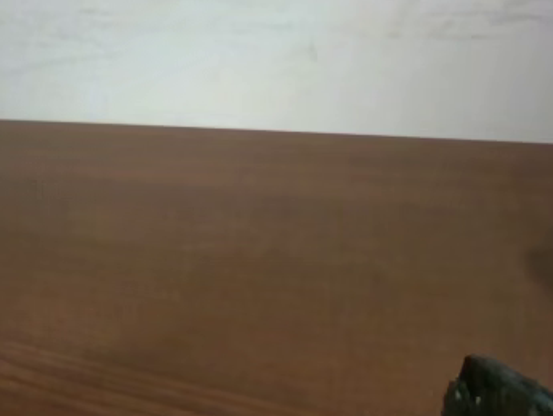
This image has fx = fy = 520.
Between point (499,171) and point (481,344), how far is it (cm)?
~25.3cm
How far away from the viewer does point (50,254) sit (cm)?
~42.2cm
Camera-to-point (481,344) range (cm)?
~34.4cm
